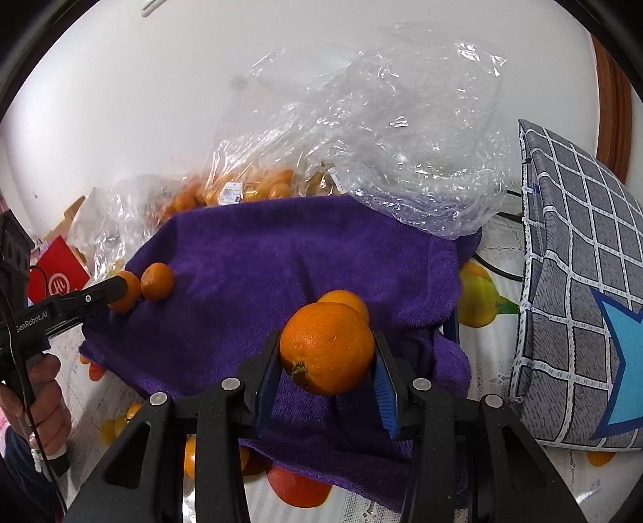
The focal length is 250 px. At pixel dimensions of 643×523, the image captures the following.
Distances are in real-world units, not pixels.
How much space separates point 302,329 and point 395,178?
0.553 feet

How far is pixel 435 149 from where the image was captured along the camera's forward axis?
0.612ft

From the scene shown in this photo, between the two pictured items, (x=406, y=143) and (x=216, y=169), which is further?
(x=216, y=169)

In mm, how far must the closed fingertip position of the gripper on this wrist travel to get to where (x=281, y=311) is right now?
60

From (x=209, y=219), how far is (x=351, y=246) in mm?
182

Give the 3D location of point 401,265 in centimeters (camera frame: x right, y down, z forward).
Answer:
(5.8, -0.6, 18.4)

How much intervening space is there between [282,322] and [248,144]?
293mm

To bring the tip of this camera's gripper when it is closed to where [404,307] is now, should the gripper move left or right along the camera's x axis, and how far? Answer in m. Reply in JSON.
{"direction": "right", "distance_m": 0.049}

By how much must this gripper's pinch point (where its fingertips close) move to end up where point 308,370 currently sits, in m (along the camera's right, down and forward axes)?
(-0.008, 0.002, -0.037)

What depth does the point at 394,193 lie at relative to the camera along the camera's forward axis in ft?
0.64

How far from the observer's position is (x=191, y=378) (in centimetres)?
14.9

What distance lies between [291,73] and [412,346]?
1.240 ft

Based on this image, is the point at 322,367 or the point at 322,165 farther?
the point at 322,165

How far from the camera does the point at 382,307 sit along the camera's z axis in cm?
16.3

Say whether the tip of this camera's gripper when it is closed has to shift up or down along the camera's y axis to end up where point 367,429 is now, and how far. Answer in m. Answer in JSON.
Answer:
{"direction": "down", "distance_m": 0.038}

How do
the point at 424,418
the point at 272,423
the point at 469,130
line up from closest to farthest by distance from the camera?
the point at 424,418 < the point at 272,423 < the point at 469,130

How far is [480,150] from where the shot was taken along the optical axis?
157 mm

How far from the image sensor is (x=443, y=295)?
0.416 feet

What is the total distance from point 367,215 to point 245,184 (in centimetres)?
19.3

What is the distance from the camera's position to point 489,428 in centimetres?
5.1

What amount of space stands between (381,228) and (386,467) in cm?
17.3

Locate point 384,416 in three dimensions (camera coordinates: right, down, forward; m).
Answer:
(0.021, 0.051, 0.076)

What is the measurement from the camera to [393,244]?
194 mm

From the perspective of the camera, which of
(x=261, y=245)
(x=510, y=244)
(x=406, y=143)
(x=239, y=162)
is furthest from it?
(x=239, y=162)

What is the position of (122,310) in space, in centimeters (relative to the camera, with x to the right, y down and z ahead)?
(-18.0, 3.3, 16.3)

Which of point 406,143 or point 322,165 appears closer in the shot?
point 406,143

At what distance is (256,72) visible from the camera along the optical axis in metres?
0.21
